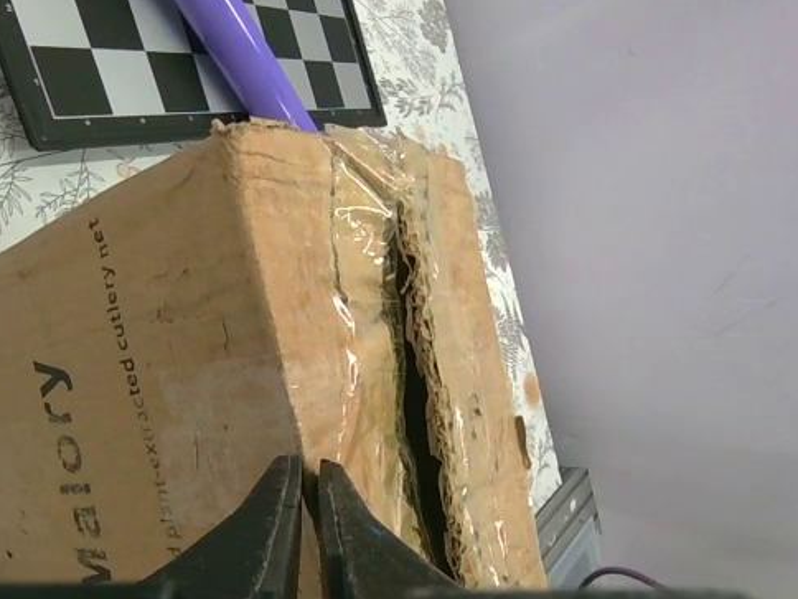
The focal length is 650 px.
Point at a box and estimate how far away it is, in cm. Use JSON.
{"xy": [205, 324], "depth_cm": 15.5}
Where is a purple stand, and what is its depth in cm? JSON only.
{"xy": [220, 18], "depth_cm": 37.0}
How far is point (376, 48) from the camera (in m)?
0.575
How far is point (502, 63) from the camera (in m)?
0.706
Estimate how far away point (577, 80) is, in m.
0.667
